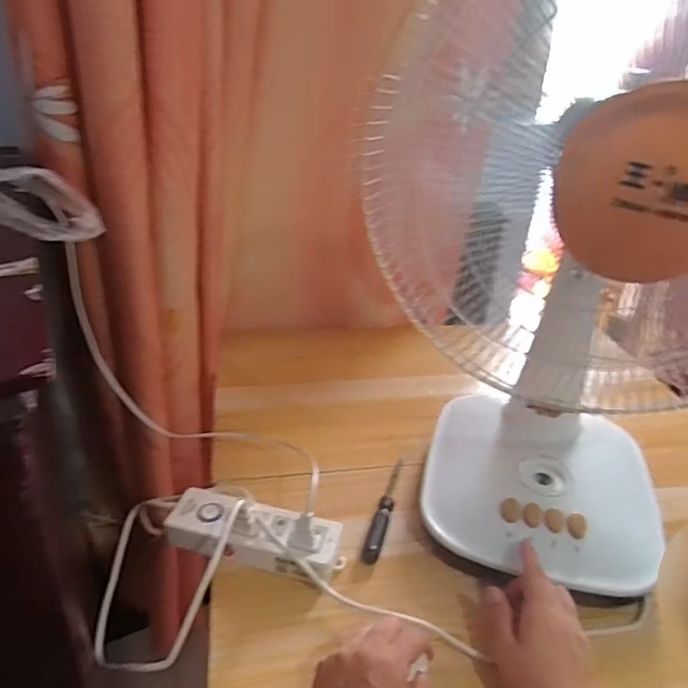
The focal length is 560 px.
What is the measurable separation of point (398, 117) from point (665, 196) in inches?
21.56

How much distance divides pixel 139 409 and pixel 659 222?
59.6 centimetres

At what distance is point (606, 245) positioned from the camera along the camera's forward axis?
0.404 m

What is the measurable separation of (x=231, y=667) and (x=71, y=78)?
590 millimetres

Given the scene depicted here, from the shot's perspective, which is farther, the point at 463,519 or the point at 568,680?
the point at 463,519

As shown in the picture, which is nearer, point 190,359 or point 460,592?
point 460,592

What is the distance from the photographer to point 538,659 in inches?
16.89

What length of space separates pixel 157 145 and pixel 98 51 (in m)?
0.100

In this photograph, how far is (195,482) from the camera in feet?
2.654

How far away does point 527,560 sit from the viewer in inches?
19.77

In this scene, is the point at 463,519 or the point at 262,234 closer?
the point at 463,519

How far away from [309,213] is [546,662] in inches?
29.11

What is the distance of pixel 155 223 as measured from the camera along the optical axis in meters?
0.639

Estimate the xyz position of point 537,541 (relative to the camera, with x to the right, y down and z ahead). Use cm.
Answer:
(18.6, 19.1, 53.6)

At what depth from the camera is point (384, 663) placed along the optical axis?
0.412 meters

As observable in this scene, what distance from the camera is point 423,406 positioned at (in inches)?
30.19

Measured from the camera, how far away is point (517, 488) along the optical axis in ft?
1.909

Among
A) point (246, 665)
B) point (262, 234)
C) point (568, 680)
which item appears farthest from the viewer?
point (262, 234)

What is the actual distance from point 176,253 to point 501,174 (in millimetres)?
427

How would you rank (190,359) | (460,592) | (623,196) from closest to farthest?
(623,196) < (460,592) < (190,359)

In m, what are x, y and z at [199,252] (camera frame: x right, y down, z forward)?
(-0.189, -0.120, 0.729)

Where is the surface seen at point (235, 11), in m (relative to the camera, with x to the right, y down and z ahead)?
(-0.129, -0.394, 0.660)

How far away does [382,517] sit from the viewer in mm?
596
